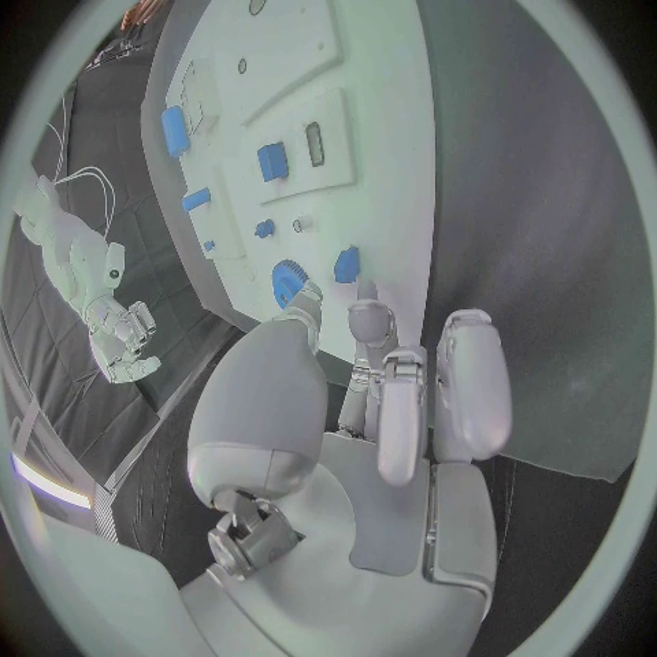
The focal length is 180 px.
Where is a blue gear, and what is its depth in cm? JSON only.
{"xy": [288, 279], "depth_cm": 20.0}
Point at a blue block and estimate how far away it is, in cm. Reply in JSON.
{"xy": [273, 158], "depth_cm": 11.3}
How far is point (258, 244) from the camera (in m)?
0.216
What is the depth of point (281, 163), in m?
0.120
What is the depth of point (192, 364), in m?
1.142
